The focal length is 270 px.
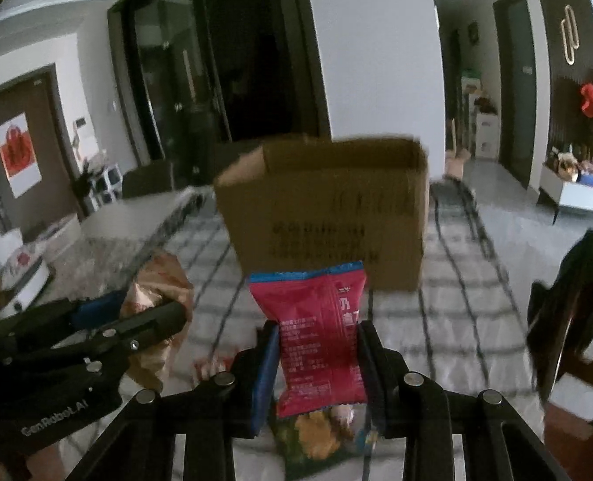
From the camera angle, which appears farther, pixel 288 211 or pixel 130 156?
pixel 130 156

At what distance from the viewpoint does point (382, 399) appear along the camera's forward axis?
0.067m

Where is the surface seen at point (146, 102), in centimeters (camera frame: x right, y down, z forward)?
(-116.1, -105.7, 164.1)

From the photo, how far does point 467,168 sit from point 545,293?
278.3 centimetres

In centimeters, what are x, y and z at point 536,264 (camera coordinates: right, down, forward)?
(141.9, 12.3, 113.4)

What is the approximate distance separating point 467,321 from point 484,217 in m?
1.852

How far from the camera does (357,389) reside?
0.351 ft

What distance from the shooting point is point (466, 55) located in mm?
2733

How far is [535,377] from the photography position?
150 millimetres

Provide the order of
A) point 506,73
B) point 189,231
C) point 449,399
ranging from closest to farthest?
point 449,399, point 189,231, point 506,73

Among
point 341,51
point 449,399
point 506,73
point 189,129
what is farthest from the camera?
point 506,73

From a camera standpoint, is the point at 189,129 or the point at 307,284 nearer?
the point at 307,284

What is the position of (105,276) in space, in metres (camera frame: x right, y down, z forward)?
(-0.420, 0.071, 0.481)

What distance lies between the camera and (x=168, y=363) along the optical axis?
0.142 metres

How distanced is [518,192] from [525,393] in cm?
259.3

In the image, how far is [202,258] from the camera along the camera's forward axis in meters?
0.453

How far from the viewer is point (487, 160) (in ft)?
8.664

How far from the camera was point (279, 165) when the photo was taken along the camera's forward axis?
40.9cm

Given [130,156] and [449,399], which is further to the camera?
[130,156]

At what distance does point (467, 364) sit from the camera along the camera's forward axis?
0.197 metres

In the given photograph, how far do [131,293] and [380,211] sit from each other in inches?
8.49

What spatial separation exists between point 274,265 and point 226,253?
0.481ft

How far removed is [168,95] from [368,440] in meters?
2.119
